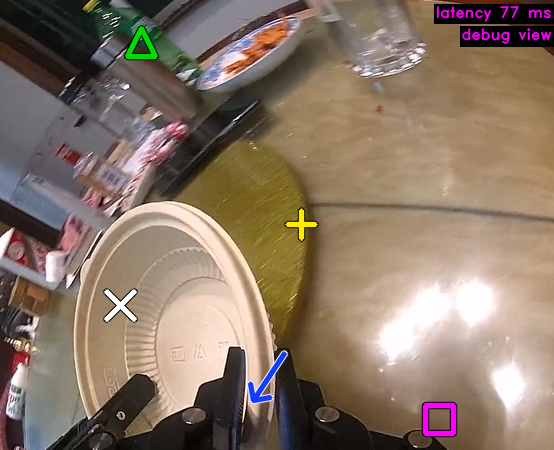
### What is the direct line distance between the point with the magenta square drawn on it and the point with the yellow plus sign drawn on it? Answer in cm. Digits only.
15.4

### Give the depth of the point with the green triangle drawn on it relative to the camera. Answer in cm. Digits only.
51.1

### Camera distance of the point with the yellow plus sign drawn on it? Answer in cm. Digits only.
21.6

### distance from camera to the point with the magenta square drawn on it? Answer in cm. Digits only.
11.9

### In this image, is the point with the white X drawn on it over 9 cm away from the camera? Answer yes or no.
yes

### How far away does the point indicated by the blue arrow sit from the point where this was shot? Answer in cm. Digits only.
8.9

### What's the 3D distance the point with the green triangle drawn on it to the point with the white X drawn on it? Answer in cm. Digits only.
58.3

